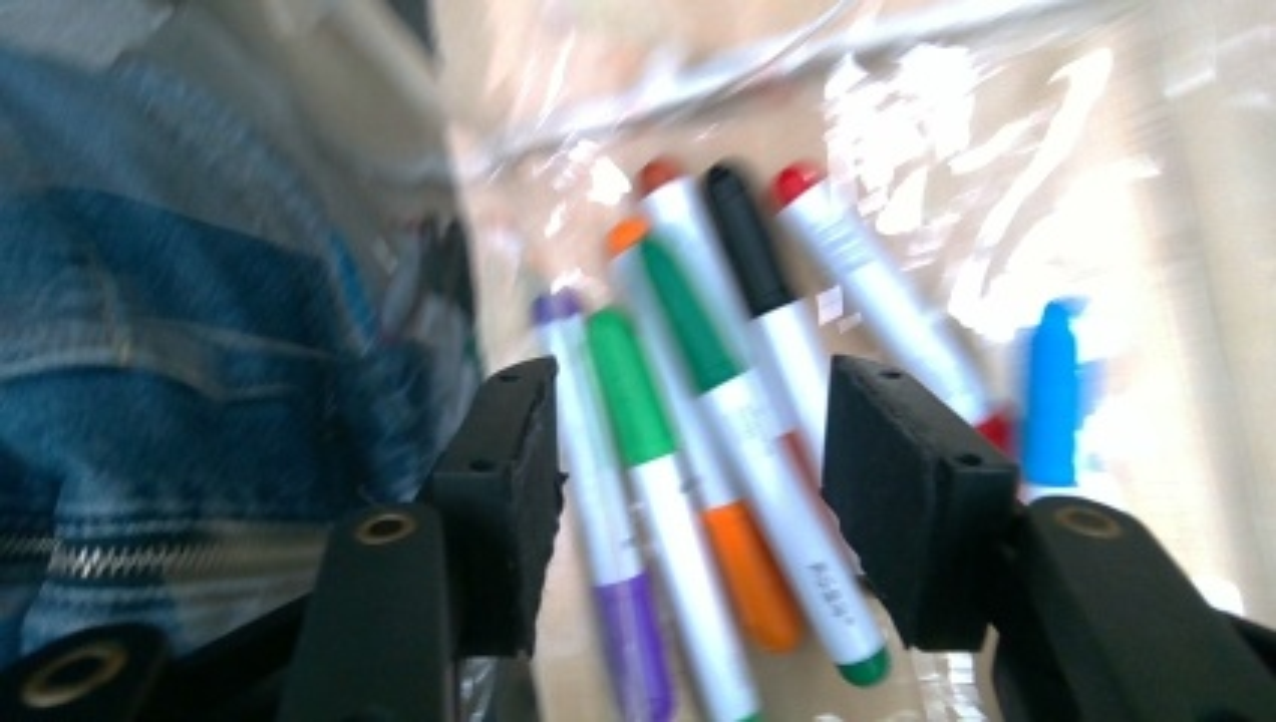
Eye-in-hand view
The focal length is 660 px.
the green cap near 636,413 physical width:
15 mm
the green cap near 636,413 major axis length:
46 mm
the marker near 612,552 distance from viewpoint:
194 mm
